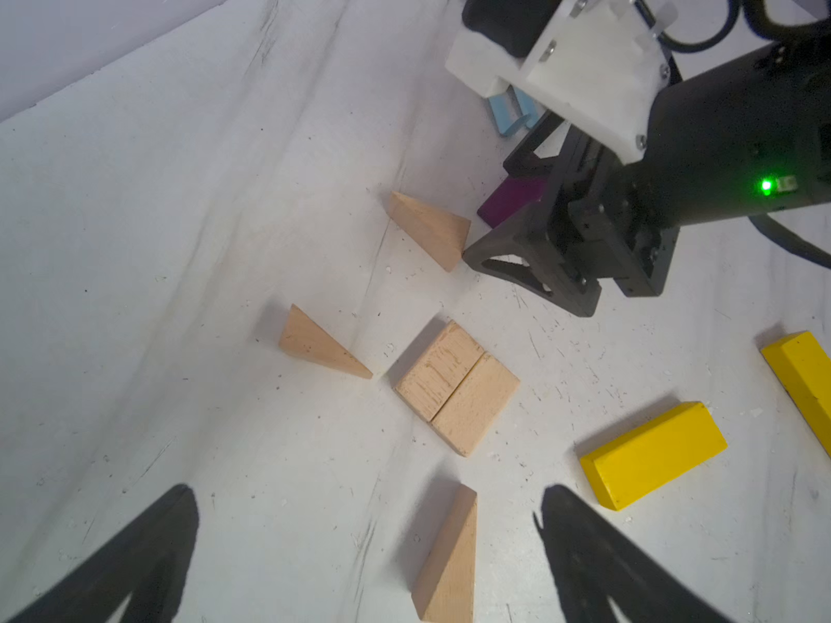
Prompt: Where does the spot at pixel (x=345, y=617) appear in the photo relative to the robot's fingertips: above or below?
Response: In the photo, the spot at pixel (x=345, y=617) is below the robot's fingertips.

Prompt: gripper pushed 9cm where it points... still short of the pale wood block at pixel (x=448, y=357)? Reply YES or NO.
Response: YES

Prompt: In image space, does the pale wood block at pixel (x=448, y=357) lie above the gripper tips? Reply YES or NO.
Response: YES.

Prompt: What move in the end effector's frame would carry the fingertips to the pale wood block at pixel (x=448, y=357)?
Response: Move 5.0cm to the right, 4.3cm down and 12.8cm forward.

